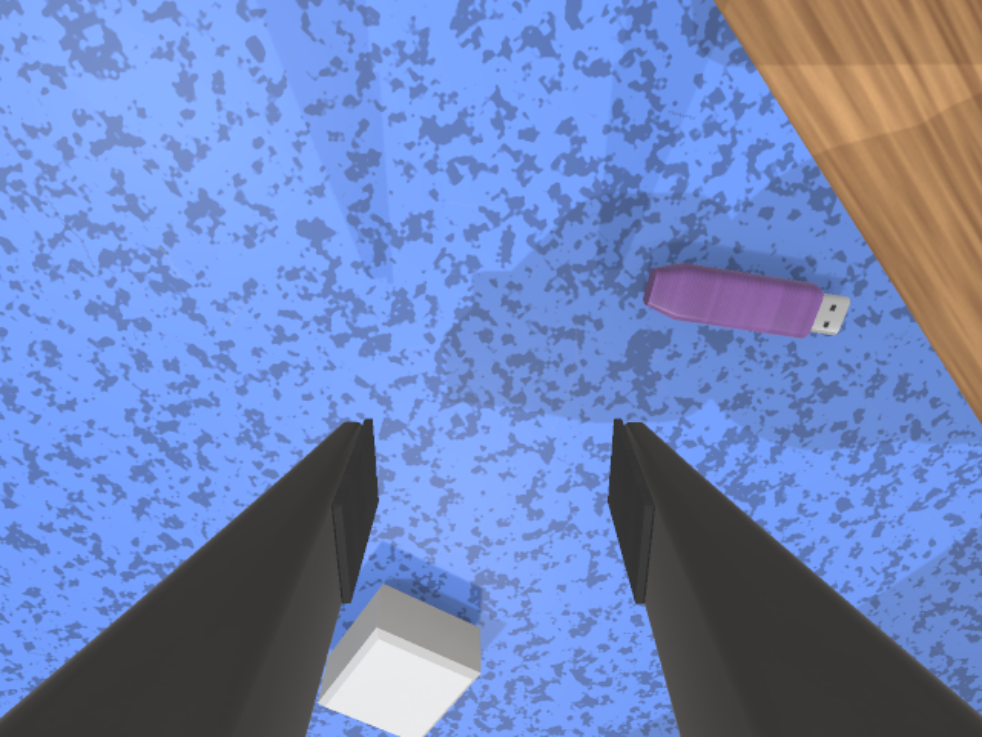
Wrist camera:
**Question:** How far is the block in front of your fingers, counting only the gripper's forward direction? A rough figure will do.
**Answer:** 20 millimetres

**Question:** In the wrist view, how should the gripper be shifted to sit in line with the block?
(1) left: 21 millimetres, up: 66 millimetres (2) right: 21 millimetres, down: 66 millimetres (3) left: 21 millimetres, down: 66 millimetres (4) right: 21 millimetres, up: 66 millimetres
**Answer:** 3

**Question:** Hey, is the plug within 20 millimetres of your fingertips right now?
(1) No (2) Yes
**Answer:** 1

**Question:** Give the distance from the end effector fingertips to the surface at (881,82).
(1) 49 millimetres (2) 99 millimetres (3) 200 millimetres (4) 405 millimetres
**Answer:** 2

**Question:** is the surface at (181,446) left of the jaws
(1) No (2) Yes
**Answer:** 2

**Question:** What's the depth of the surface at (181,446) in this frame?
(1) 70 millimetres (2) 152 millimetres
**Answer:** 2

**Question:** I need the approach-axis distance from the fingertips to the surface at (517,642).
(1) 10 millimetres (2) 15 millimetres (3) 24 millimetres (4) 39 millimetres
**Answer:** 4

